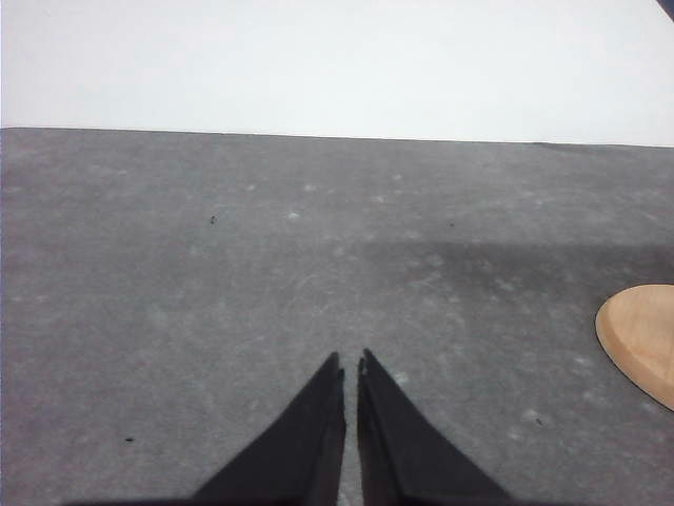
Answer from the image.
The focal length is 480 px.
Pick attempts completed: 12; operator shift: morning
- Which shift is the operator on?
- The operator is on the morning shift.
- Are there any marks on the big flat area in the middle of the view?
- Yes, it is mottled with pale blotches and a few small dark specks.
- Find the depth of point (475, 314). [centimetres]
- ~35.6 cm
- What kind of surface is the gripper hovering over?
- A flat, mottled grey surface
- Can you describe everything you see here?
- A mostly bare grey surface fills the view, with a plain white area behind it. Two dark gripper fingers reach in from the bottom, and part of a rounded, light wood-coloured object shows at the right edge. A soft shadow falls across the surface toward the right.
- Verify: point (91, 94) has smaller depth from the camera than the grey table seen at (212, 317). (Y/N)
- N
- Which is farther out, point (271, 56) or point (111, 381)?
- point (271, 56)
